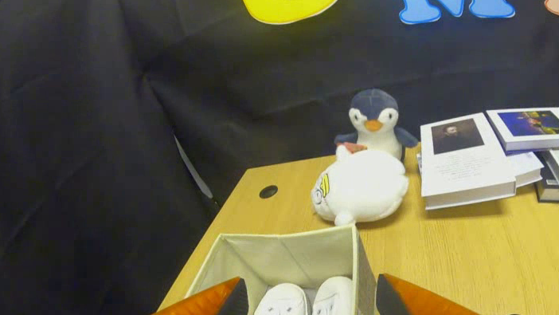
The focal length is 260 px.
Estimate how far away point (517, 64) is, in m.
0.51
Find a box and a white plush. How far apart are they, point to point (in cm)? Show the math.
Box: pixel (279, 257), depth ≈ 33.8 cm
White plush: pixel (361, 187), depth ≈ 45.8 cm
Offset across the image ≈ 16.8 cm
Depth offset = 45.8 − 33.8 = 12.0 cm
Distance = √(offset across the image² + depth offset²) = √(16.8² + 12.0²) = 20.6 cm
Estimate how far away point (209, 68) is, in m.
0.77
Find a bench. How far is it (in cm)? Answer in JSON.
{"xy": [510, 266], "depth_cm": 29.2}
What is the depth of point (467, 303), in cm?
28.3
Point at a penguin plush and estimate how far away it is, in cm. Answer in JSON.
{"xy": [374, 120], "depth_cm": 50.4}
